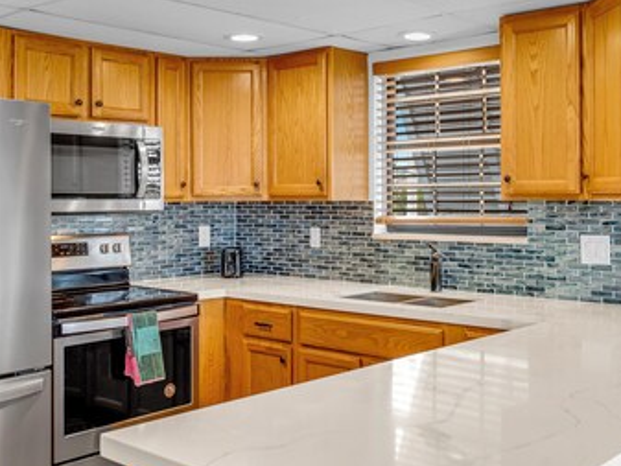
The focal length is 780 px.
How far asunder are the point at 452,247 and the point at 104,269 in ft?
5.80

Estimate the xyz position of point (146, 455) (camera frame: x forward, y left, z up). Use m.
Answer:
(1.42, 0.29, -0.40)

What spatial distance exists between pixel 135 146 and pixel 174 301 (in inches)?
31.1

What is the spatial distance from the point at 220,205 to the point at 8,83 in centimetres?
157

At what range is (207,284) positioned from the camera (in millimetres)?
4241

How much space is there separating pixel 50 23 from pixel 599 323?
2.56 metres

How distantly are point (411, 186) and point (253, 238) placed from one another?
3.77 ft

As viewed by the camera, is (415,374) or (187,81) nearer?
(415,374)

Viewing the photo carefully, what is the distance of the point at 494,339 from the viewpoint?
2433mm

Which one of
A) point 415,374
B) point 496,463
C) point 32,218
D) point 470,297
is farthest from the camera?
point 470,297

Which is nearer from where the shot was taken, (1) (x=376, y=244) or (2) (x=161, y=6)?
(2) (x=161, y=6)

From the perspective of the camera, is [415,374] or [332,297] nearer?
[415,374]

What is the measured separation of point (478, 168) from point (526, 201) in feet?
1.20

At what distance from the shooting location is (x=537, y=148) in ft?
10.4

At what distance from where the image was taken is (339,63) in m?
4.02

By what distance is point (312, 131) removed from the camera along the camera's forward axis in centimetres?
405

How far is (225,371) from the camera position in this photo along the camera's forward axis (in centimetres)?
400

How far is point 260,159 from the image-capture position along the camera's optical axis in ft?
14.0

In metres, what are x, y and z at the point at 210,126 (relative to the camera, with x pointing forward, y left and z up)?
(4.25, 0.54, 0.58)

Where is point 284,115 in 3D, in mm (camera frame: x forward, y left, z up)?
(4158, 136, 628)

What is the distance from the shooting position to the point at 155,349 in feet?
11.5

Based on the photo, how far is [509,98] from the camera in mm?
3262

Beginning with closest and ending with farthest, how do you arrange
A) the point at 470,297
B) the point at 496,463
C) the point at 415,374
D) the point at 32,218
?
the point at 496,463, the point at 415,374, the point at 32,218, the point at 470,297
